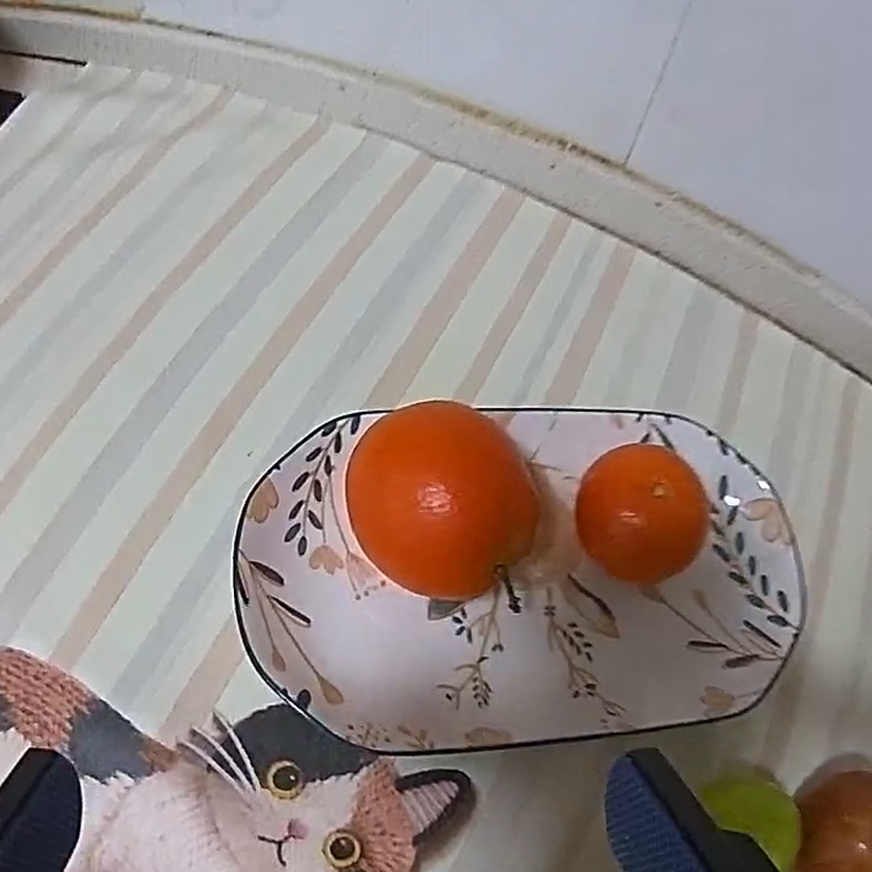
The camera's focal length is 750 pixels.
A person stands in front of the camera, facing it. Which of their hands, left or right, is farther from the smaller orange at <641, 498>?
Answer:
Right
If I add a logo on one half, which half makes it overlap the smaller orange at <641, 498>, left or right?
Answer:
Right
